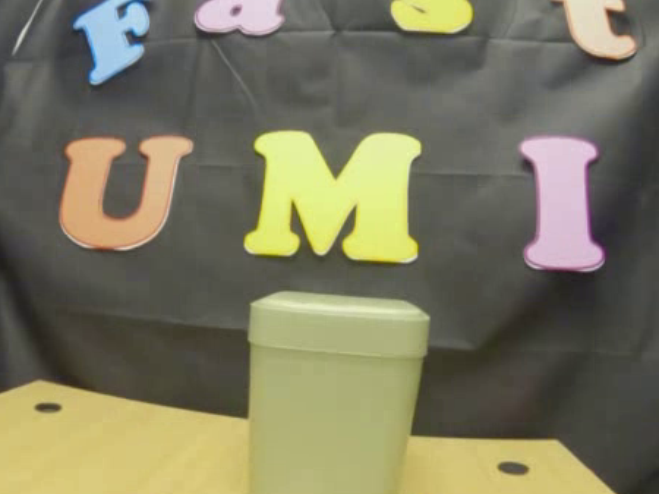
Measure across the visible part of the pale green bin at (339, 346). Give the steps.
Actual size ≈ 18.8 cm
Edge pixels: (249, 401), (412, 414)
Size in the image = √((412 − 249)² + (414 − 401)²) = 164 px
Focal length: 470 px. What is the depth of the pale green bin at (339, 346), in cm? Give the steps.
Depth = focal length × actual size ÷ size in the image = 470 × 18.8 ÷ 164 = 53.9 cm
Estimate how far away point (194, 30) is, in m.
0.961
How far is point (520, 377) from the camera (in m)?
0.842
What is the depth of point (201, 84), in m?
0.972
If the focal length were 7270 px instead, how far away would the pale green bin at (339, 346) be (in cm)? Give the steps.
Depth = focal length × actual size ÷ size in the image = 7270 × 18.8 ÷ 164 = 833.4 cm
